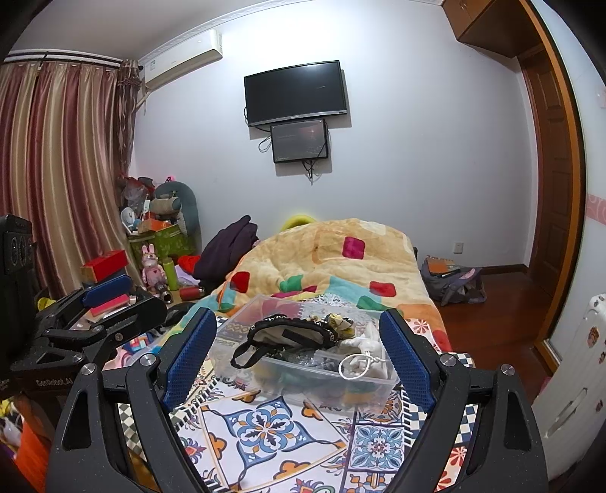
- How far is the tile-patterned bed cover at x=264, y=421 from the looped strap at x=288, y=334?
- Approximately 12.2 cm.
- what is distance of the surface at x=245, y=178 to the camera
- Approximately 172.9 cm.
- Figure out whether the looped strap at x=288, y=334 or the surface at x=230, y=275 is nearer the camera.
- The looped strap at x=288, y=334.
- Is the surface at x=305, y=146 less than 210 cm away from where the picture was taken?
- Yes.
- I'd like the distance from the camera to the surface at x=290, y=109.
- Approximately 141.6 cm.
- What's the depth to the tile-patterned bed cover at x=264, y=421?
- Approximately 23.7 cm.
